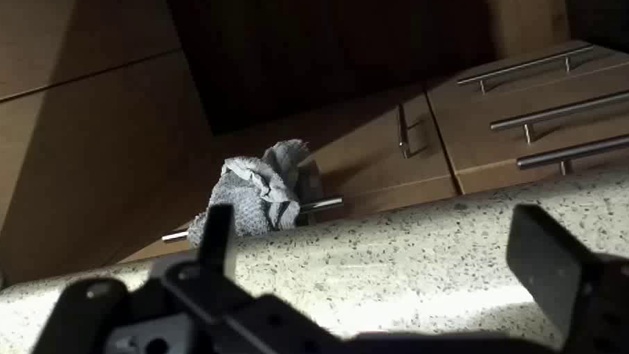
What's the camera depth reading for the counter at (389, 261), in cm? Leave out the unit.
42.2

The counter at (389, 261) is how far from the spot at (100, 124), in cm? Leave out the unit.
55.5

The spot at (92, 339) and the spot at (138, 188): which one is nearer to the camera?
spot at (92, 339)

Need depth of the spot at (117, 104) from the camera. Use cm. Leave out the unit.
84.0

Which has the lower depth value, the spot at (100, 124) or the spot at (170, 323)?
spot at (170, 323)

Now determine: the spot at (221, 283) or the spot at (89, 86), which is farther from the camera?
spot at (89, 86)

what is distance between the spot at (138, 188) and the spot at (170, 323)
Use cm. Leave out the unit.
77.3

